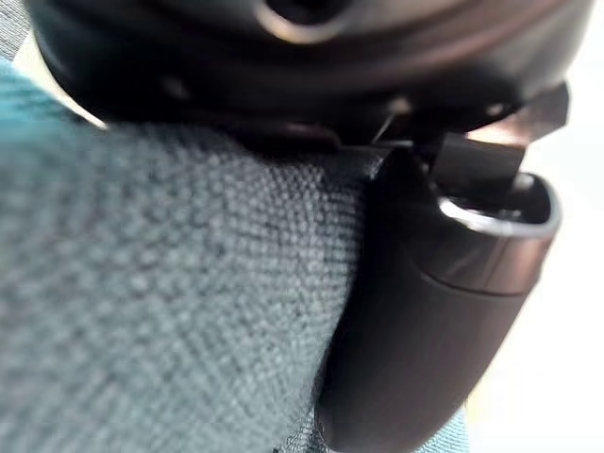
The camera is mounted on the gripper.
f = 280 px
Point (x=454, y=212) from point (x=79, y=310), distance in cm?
Around 6.0 cm.
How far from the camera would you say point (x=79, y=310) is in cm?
Around 3.9 cm.
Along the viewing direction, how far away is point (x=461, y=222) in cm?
Around 4.9 cm.
